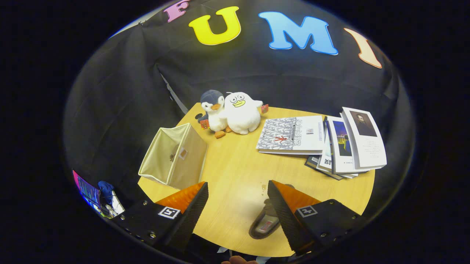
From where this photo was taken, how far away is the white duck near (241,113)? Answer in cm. 46.7
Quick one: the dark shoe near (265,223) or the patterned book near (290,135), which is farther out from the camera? patterned book
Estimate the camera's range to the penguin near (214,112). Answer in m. 0.485
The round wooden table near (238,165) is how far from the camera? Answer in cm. 45.9
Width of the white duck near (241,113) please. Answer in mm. 156
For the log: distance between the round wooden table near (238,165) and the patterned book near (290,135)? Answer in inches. 9.3
